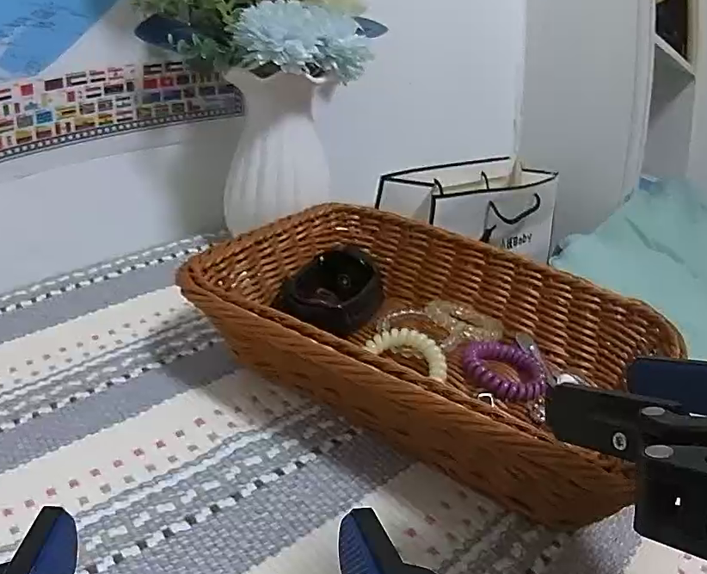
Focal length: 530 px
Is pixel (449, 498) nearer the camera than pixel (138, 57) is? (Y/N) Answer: Y.
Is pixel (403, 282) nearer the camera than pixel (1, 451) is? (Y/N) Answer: N.
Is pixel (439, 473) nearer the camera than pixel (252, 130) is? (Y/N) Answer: Y.
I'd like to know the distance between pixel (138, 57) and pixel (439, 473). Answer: 38.6 cm.
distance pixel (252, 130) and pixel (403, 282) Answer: 16.6 cm.
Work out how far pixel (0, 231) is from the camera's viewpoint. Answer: 35.2 cm.
